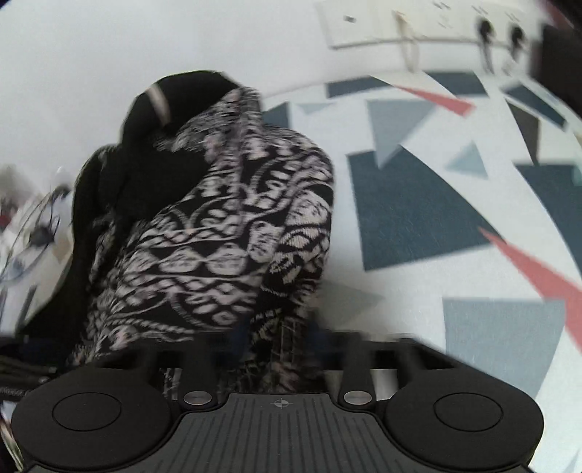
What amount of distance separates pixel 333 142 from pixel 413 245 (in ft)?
0.514

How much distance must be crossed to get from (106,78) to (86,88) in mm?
57

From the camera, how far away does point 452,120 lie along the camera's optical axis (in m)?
0.245

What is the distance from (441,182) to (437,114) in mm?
131

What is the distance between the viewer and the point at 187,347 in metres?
0.079

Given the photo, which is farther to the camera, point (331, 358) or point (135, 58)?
point (135, 58)

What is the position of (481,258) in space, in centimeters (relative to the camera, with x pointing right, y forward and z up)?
(14.2, 15.3, -0.4)

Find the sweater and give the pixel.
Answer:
(218, 237)

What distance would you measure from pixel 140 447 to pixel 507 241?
0.760ft

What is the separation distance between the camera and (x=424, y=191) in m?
0.201

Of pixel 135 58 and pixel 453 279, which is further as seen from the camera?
pixel 135 58

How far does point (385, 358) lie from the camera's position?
7.6 cm

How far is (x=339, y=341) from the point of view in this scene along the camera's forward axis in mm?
88

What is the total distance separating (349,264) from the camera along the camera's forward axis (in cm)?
18.7

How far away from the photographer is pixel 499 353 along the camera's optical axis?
11.6 cm

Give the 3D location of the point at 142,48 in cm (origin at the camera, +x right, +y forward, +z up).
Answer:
(-23.7, 33.3, 35.8)

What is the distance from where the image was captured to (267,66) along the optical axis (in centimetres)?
38.3

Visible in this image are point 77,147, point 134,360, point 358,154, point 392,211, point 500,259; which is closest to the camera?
point 134,360
